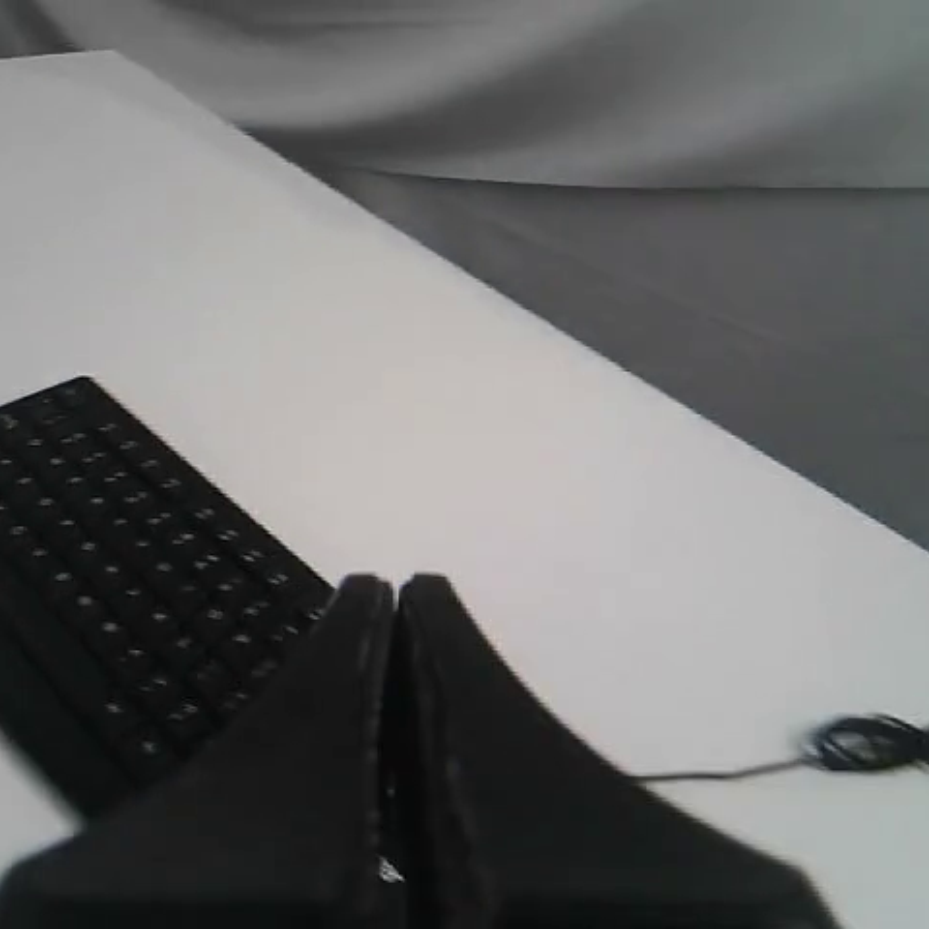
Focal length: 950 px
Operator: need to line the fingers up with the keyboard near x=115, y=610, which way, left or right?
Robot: left
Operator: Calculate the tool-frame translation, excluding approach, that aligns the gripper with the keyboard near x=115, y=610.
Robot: left: 4.6 inches and down: 6.0 inches
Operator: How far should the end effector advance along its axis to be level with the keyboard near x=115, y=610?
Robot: approx. 10.7 inches
